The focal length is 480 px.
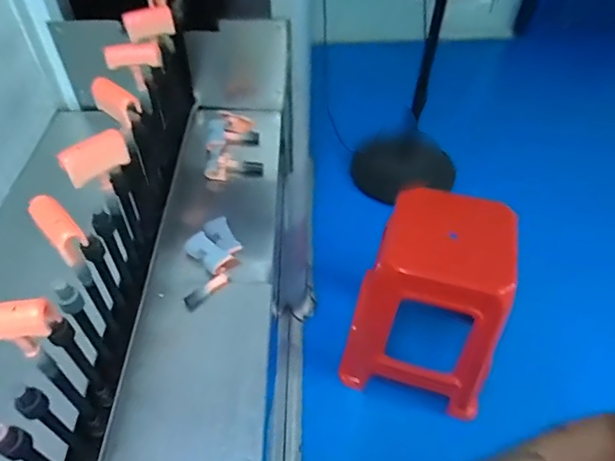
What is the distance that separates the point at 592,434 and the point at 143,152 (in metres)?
0.659

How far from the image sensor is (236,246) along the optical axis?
75.8 cm

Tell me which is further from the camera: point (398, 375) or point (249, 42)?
point (398, 375)

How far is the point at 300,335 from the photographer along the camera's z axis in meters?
1.619

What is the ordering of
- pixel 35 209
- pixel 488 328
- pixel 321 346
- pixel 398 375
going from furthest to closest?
pixel 321 346 > pixel 398 375 > pixel 488 328 > pixel 35 209

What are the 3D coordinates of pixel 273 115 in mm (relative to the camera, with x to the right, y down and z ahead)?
(-76, -254, 1060)

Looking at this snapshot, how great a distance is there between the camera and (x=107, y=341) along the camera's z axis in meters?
0.622

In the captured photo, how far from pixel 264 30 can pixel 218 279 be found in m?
0.488

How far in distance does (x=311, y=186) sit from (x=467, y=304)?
0.792m

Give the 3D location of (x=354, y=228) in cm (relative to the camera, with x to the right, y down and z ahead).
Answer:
(17.8, -0.7, 187.6)

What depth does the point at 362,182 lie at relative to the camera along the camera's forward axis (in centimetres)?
206.3

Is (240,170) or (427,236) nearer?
(240,170)

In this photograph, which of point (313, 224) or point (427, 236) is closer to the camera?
point (427, 236)

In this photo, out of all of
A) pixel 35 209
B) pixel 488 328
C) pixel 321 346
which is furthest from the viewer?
pixel 321 346

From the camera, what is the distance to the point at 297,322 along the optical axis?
163.9cm

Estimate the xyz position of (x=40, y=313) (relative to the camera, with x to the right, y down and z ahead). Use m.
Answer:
(-0.233, 0.072, 0.402)

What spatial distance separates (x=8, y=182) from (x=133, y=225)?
1.164 ft

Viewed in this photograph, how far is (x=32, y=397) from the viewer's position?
1.455 ft

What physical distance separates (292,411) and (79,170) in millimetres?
1072

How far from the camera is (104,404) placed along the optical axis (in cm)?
60.4

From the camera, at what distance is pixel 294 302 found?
1689mm

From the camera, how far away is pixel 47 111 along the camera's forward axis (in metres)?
1.034

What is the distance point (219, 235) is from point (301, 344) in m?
0.923
